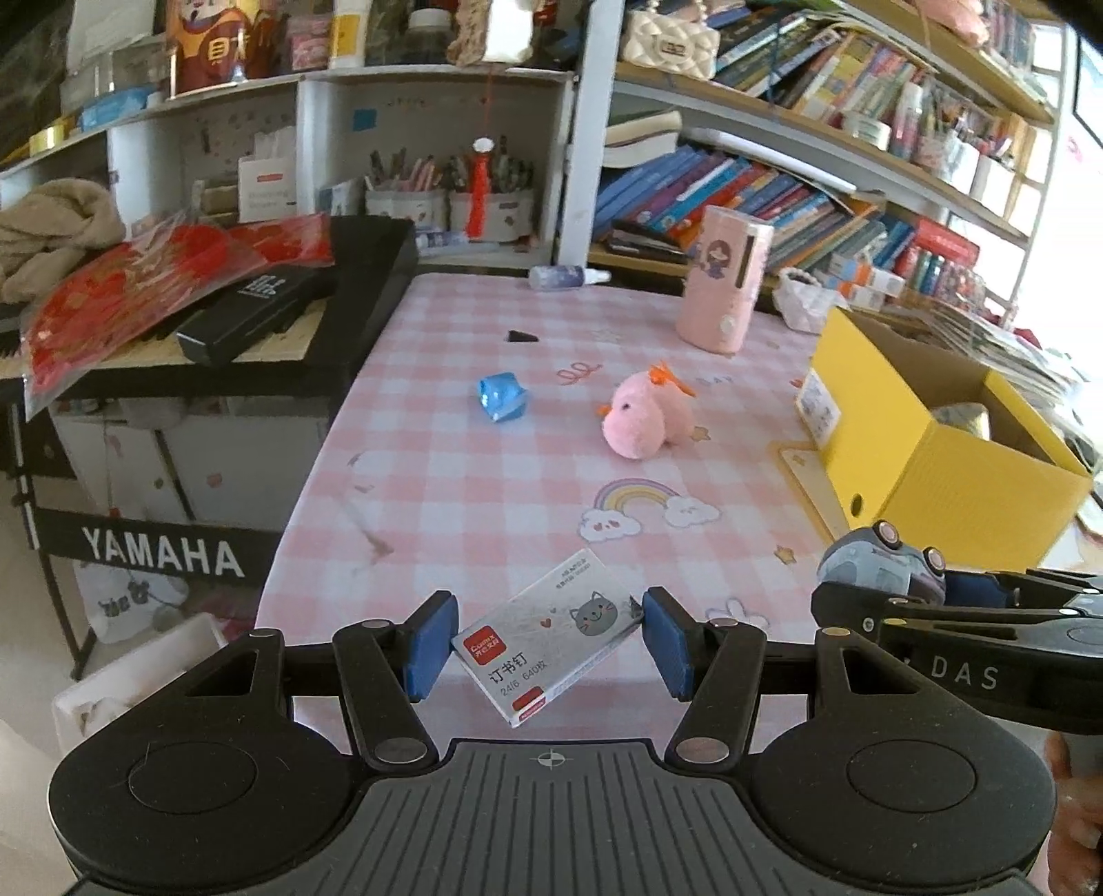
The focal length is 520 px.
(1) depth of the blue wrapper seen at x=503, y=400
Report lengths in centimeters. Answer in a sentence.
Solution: The blue wrapper seen at x=503, y=400 has a depth from the camera of 40 cm.
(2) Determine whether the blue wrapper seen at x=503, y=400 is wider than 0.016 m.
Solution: Yes.
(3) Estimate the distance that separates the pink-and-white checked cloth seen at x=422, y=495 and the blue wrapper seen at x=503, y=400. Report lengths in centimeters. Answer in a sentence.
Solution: The blue wrapper seen at x=503, y=400 lies at a distance from the pink-and-white checked cloth seen at x=422, y=495 of about 11 cm.
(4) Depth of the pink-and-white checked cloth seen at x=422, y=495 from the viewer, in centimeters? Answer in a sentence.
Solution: The distance between the lens and the pink-and-white checked cloth seen at x=422, y=495 is 33 cm.
